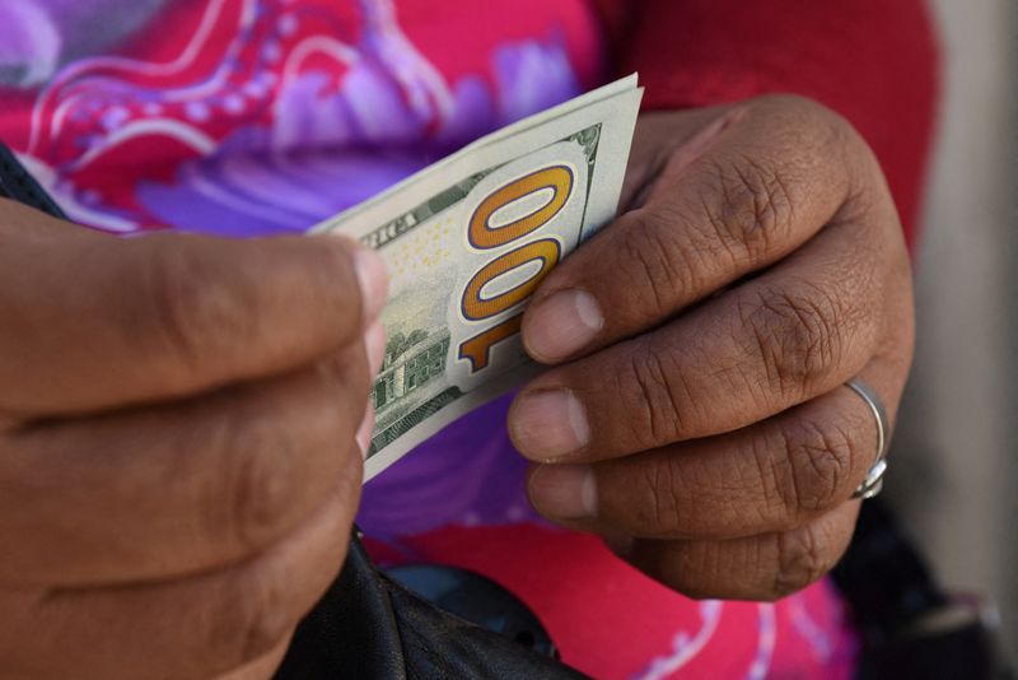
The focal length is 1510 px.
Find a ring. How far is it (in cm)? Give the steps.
Location: (882, 439)
Edges: (865, 382), (876, 494)
Span in pixels = √((876 − 865)² + (494 − 382)²) = 113 px
True span ≈ 2.1 cm
Depth = focal length × true span ÷ span in pixels = 1510 × 2.1 ÷ 113 = 28.1 cm
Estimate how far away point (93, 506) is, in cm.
18.6
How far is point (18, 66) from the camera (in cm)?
26.3
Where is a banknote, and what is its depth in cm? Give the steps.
Location: (481, 255)
Edges: (367, 476), (634, 75)
Span in pixels = √((634 − 367)² + (476 − 75)²) = 482 px
True span ≈ 8.1 cm
Depth = focal length × true span ÷ span in pixels = 1510 × 8.1 ÷ 482 = 25.4 cm
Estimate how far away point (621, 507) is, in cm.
26.6
